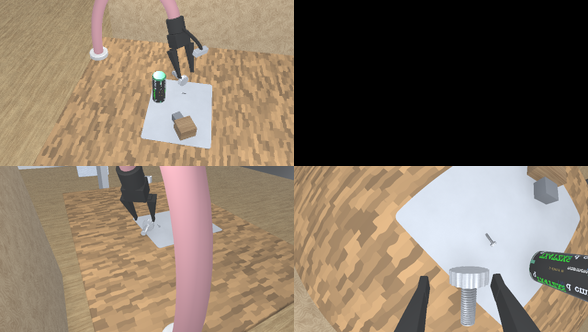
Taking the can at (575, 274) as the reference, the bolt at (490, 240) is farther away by 8.6 centimetres.
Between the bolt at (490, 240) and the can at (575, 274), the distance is 11.9 centimetres.
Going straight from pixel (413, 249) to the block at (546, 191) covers 22.0 centimetres.
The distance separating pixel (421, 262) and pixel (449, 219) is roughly 6.9 centimetres.
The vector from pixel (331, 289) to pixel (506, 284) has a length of 30.5 centimetres.
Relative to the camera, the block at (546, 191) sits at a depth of 14.0 centimetres.
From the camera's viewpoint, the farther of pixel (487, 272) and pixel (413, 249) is pixel (413, 249).
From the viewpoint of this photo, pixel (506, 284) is 17.6 centimetres away.
